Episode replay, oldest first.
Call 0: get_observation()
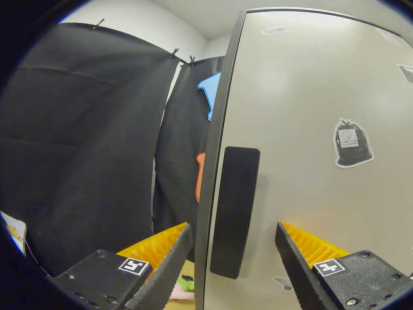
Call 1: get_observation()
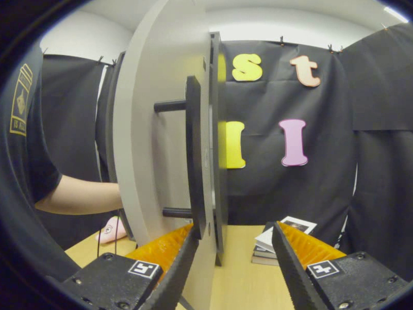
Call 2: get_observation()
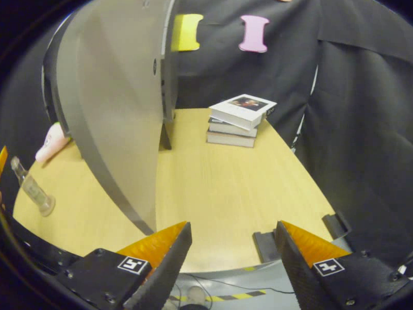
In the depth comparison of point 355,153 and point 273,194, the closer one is point 273,194.
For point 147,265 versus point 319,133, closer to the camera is point 147,265.
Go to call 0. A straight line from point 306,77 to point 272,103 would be 5.2 centimeters long.
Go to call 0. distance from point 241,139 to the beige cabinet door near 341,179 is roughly 10.2 centimeters
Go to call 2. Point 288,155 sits 51.0 centimeters from the camera.
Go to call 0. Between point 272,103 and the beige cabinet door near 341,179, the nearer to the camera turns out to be the beige cabinet door near 341,179.
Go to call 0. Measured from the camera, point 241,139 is 16.3 centimeters away.
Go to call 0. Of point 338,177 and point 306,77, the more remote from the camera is point 306,77.
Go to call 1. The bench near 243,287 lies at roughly 36.4 centimeters from the camera.
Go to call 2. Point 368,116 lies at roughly 50.4 centimeters from the camera.
